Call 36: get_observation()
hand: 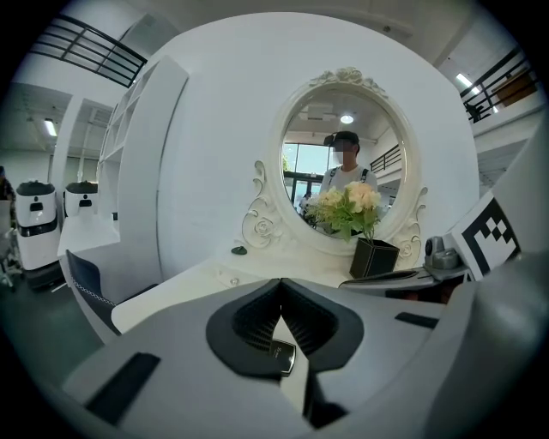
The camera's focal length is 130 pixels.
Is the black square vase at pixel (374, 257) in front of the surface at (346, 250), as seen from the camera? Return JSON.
{"answer": true}

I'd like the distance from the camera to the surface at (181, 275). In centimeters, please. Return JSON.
{"answer_cm": 35.9}

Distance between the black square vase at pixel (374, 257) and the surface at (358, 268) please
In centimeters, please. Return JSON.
{"answer_cm": 6.1}

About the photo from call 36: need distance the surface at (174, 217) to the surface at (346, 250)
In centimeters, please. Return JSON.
{"answer_cm": 81.4}

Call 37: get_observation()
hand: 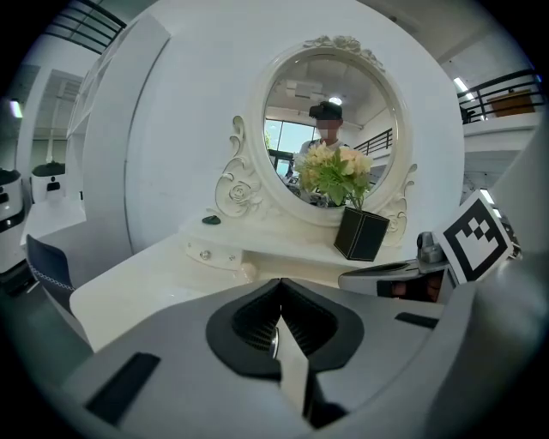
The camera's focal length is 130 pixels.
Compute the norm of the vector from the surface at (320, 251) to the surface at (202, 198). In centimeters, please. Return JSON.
{"answer_cm": 42.4}

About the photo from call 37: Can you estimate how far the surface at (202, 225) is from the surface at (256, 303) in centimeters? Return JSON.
{"answer_cm": 32.7}

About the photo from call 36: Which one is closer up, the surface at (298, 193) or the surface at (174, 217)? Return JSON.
{"answer": "surface at (298, 193)"}

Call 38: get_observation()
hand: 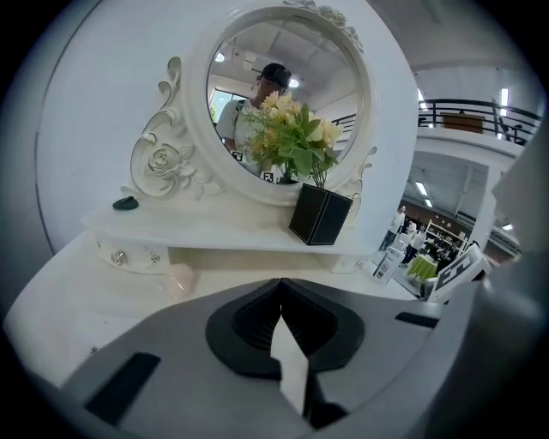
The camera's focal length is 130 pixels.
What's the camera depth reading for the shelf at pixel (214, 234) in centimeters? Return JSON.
{"answer_cm": 20.7}

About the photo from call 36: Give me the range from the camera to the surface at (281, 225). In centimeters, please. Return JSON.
{"answer_cm": 43.3}

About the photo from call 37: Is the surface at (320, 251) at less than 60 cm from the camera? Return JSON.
{"answer": true}

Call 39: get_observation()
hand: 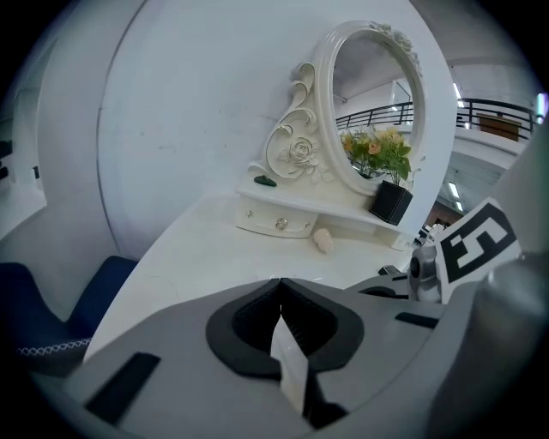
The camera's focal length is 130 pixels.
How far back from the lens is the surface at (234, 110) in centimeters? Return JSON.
{"answer_cm": 26.8}

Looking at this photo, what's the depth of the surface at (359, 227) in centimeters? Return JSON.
{"answer_cm": 45.8}

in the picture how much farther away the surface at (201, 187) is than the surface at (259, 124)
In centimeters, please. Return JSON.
{"answer_cm": 5.5}

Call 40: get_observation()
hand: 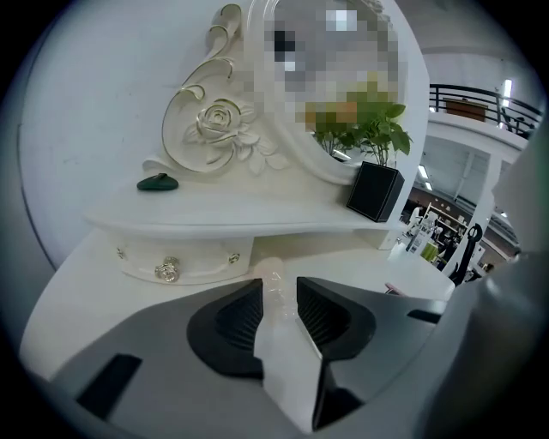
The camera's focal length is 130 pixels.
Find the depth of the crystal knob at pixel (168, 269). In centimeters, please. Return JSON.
{"answer_cm": 9.4}

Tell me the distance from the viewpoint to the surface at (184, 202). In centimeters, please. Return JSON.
{"answer_cm": 12.3}

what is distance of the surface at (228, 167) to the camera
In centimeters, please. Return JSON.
{"answer_cm": 19.4}

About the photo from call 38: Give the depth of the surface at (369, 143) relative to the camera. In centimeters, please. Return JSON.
{"answer_cm": 33.0}

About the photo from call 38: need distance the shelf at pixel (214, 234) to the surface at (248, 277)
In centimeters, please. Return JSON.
{"answer_cm": 11.5}

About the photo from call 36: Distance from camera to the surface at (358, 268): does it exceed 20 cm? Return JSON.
{"answer": true}

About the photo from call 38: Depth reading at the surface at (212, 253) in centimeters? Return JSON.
{"answer_cm": 28.0}

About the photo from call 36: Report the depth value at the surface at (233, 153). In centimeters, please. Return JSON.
{"answer_cm": 48.3}

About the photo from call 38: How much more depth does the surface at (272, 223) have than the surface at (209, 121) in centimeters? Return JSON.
{"answer_cm": 13.3}

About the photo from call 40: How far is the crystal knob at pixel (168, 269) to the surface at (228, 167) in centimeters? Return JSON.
{"answer_cm": 16.4}

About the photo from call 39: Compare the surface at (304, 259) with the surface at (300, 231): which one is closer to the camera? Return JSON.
{"answer": "surface at (304, 259)"}

